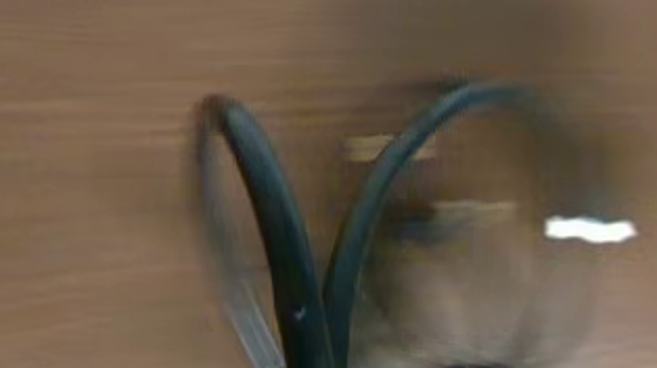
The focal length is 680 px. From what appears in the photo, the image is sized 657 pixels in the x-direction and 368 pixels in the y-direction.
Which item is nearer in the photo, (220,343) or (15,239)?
(15,239)

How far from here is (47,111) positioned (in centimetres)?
28.9

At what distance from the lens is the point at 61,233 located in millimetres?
283

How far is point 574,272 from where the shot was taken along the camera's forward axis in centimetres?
40.1

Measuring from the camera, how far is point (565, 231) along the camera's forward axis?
40.4 cm

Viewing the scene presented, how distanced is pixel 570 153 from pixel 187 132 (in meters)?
0.235

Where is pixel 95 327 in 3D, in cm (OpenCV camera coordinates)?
(-9.8, 6.0, 28.2)

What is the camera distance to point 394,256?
0.350m

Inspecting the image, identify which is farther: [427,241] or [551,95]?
[551,95]

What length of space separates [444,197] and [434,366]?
9.1cm

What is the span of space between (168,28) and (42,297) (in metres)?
0.133

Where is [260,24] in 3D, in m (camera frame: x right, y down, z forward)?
(-0.033, -0.077, 0.340)

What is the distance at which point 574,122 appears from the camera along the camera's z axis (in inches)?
16.57

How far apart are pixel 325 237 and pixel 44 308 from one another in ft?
0.432

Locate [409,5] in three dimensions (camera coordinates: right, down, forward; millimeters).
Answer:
(44, -97, 381)

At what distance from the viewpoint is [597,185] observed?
16.59 inches

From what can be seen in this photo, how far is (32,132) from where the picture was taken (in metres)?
0.285

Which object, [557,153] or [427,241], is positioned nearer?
[427,241]

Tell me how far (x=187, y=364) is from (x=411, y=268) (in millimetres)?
125

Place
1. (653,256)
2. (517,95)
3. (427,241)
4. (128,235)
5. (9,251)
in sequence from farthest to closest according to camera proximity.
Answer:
1. (653,256)
2. (517,95)
3. (427,241)
4. (128,235)
5. (9,251)

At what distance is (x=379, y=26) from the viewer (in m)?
0.370

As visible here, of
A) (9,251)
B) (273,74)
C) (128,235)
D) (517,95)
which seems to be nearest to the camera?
(9,251)

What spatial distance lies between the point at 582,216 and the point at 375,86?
15.6 cm
